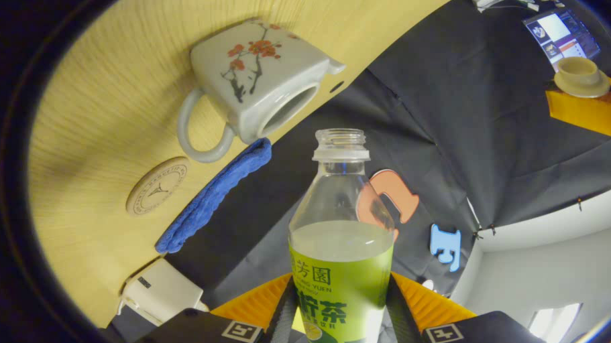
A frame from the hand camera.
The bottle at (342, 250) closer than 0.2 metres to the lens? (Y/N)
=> Y
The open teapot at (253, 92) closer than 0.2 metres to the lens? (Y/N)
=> Y
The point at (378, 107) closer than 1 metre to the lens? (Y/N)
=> Y
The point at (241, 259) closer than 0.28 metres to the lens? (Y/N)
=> N
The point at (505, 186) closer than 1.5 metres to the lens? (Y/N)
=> Y
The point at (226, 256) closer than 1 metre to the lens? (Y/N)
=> Y
